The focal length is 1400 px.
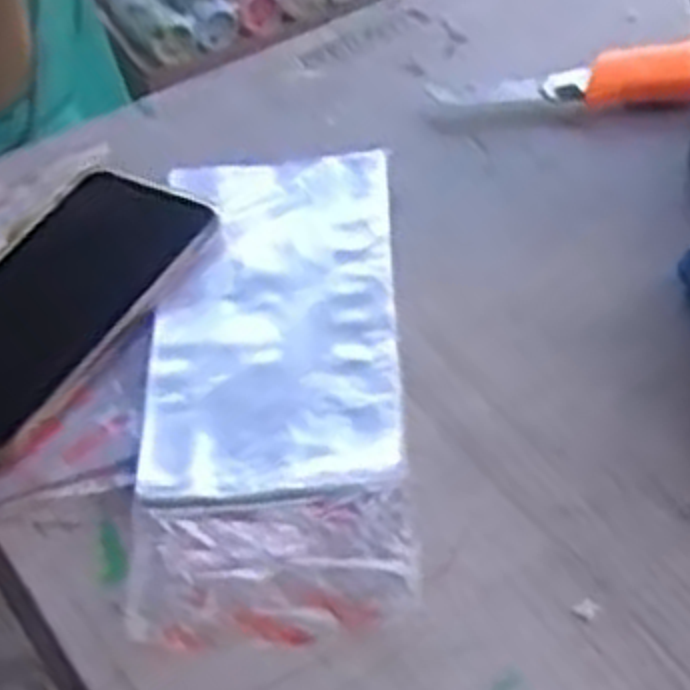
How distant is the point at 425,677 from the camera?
18.99 inches

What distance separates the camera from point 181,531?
20.53 inches

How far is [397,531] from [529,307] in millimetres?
142

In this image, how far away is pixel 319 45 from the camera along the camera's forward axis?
2.533 ft

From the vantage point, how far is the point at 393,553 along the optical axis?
51.0 cm

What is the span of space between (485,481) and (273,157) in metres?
0.227

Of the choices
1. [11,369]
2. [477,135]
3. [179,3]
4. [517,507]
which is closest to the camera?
[517,507]

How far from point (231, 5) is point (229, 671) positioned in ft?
3.622

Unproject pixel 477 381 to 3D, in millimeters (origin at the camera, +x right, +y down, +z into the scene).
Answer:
(55, 15, 586)

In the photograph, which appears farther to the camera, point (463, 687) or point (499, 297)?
point (499, 297)

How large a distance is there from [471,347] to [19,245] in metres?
0.210

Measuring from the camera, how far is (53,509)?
1.817ft

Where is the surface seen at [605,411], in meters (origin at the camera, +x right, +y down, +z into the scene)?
(0.107, 0.027, 0.572)

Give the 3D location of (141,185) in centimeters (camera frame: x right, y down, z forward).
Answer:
(-9.3, -7.3, 66.3)

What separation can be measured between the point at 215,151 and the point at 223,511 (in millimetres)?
229

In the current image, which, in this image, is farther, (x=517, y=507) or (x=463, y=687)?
(x=517, y=507)

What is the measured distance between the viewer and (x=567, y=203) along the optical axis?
66.3 cm

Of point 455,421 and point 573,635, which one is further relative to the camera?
point 455,421

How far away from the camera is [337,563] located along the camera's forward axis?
506 millimetres

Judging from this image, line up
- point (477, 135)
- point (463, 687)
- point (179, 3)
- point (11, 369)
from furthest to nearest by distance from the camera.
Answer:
1. point (179, 3)
2. point (477, 135)
3. point (11, 369)
4. point (463, 687)

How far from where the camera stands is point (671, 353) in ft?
1.942

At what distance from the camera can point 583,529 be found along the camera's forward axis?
0.528 m

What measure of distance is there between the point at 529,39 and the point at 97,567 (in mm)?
390
